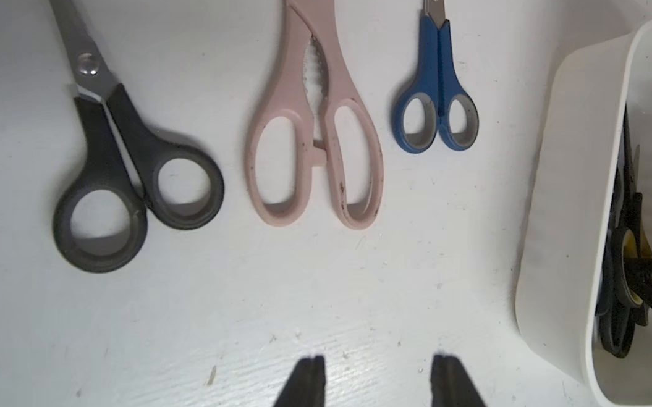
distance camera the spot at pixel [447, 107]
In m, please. 0.25
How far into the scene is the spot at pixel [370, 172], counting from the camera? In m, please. 0.24
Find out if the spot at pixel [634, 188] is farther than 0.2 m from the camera yes
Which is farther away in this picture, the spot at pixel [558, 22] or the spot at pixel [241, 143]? spot at pixel [558, 22]
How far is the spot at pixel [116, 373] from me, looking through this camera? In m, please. 0.20
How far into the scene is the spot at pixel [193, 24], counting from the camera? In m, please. 0.19
